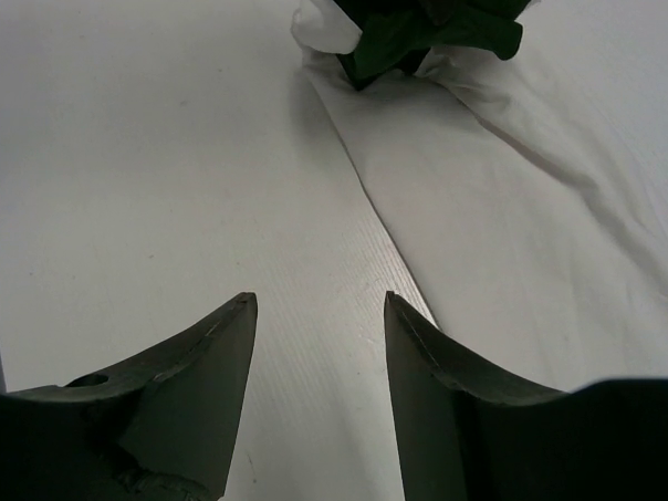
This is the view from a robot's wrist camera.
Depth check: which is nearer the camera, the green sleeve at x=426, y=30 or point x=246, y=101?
green sleeve at x=426, y=30
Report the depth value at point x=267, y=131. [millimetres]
370
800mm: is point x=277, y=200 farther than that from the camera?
no
